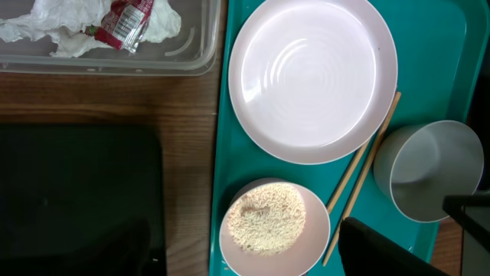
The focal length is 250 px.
The along-axis distance from the fingertips to the white plate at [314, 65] works out to 21 cm.
The move that takes the tool tip to the teal tray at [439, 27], in its own frame, is 23 cm to the right, 6 cm up and 25 cm forward.
To center on the white plate, the arm must translate right.
In the end effector frame, the vertical misalignment between the approach axis and the glossy pale bowl at [292, 263] is 19 cm down.
The glossy pale bowl at [292, 263] appears at a camera distance of 29 cm.
The side offset from the fingertips to the glossy pale bowl at [292, 263] works out to 5 cm to the right.
